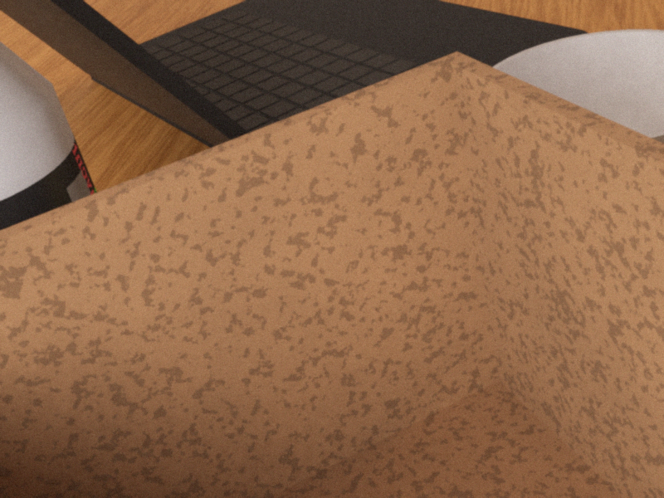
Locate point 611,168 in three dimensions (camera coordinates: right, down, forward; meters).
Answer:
(0.061, -0.018, 0.195)

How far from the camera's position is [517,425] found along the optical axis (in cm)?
28.7

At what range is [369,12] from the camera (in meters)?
0.64

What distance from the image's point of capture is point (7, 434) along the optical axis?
0.771 feet

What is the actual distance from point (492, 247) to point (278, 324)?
68mm

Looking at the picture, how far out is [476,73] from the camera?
0.770ft

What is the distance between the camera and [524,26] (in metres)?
0.55

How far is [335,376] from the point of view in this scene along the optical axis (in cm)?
27.4

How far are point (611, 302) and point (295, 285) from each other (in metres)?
0.09

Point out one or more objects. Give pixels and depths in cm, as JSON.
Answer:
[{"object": "laptop", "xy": [272, 54], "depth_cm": 60.4}]

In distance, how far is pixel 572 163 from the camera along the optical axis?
0.685 ft

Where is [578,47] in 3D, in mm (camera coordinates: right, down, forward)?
(131, -107, 472)

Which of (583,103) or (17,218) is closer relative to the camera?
(17,218)

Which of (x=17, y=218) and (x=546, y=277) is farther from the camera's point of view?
(x=17, y=218)

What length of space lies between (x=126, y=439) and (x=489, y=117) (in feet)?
0.44

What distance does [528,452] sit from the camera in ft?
0.91

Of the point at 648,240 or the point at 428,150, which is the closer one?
the point at 648,240

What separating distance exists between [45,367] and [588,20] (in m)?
0.45
